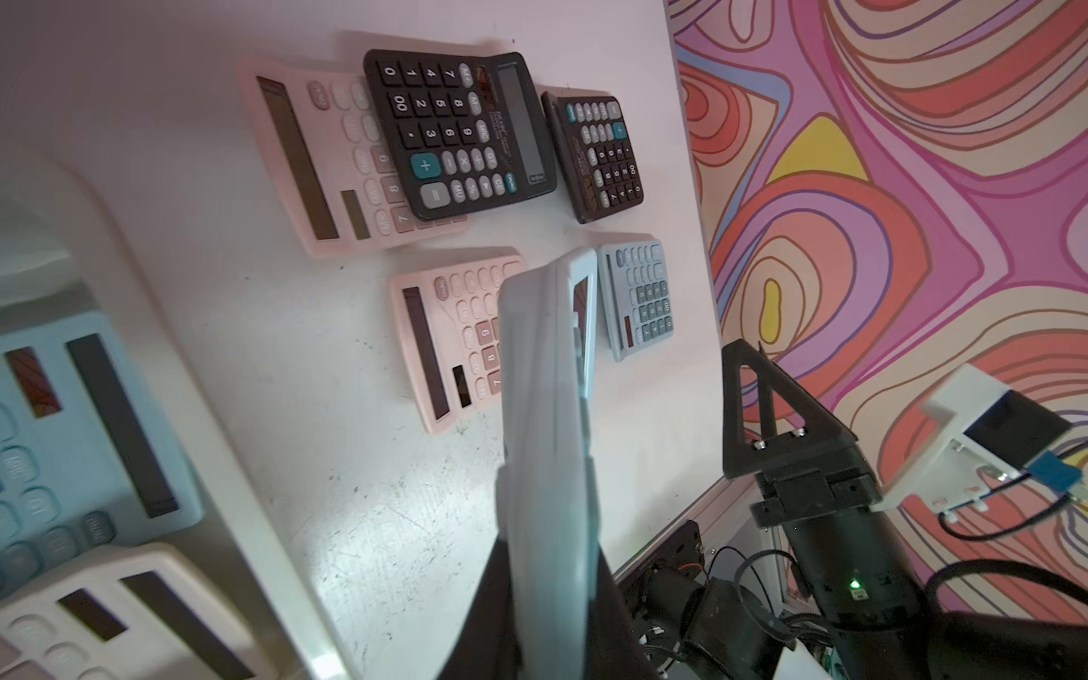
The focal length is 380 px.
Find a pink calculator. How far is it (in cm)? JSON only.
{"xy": [447, 298], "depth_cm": 32.2}
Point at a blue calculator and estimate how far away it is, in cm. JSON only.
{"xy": [96, 473], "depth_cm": 20.3}
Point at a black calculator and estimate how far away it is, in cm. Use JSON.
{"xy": [459, 111], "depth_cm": 31.8}
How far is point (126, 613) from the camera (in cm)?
19.3
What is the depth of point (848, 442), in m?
0.201
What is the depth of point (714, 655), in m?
0.365
